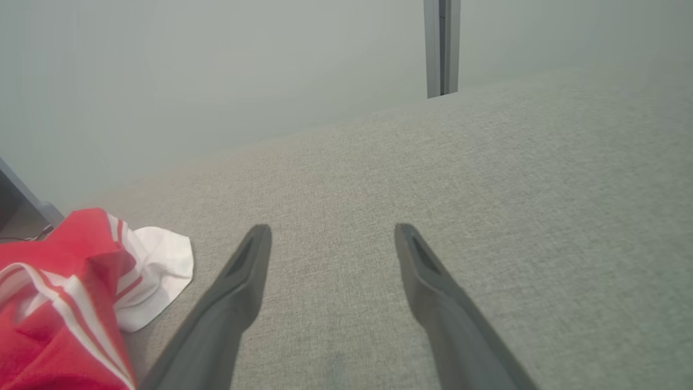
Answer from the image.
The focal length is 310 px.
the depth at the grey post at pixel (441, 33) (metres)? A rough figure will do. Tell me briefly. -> The distance between the lens and the grey post at pixel (441, 33) is 0.62m.
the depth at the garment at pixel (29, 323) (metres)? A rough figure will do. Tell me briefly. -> The distance between the lens and the garment at pixel (29, 323) is 0.14m.
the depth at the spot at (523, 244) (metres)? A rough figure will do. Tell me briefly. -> The distance between the lens and the spot at (523, 244) is 0.17m.
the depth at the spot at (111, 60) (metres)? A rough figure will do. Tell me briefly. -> The distance between the lens and the spot at (111, 60) is 0.56m.
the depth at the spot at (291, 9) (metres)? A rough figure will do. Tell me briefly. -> The distance between the lens and the spot at (291, 9) is 0.56m.
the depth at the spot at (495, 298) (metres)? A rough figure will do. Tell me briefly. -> The distance between the lens and the spot at (495, 298) is 0.15m.
